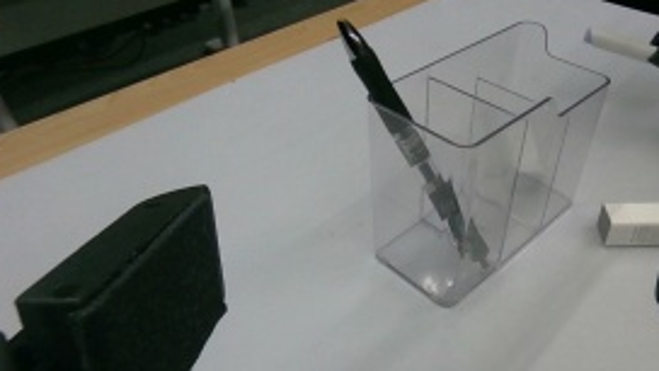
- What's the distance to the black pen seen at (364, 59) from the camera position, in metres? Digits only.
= 0.225
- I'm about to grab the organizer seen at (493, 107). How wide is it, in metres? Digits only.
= 0.149
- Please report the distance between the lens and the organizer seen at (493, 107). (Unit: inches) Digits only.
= 9.6
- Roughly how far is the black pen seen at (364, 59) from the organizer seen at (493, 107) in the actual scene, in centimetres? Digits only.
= 6.3
